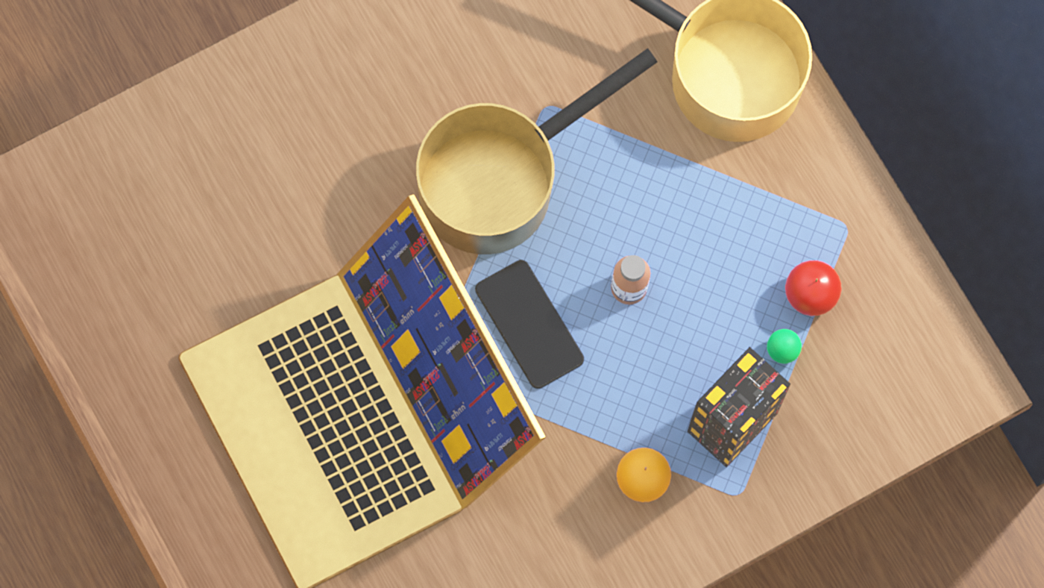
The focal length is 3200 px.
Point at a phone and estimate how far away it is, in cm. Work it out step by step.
Position in the image: (529, 324)
Edges: (498, 271), (561, 376)
Span in pixels = sqrt((561 - 498)^2 + (376 - 271)^2) = 122 px
True span: about 15.4 cm
Distance = focal length * true span / span in pixels = 3200 * 15.4 / 122 = 403.9 cm
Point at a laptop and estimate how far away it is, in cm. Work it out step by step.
Position in the image: (364, 404)
Edges: (301, 292), (429, 527)
Span in pixels = sqrt((429 - 301)^2 + (527 - 292)^2) = 268 px
True span: about 33.6 cm
Distance = focal length * true span / span in pixels = 3200 * 33.6 / 268 = 401.2 cm
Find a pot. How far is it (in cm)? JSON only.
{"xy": [737, 65], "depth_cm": 406.8}
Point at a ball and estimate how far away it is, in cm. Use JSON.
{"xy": [784, 346], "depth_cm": 393.3}
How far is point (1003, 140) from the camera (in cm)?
421.3
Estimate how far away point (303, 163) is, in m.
4.026
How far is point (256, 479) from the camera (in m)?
3.907
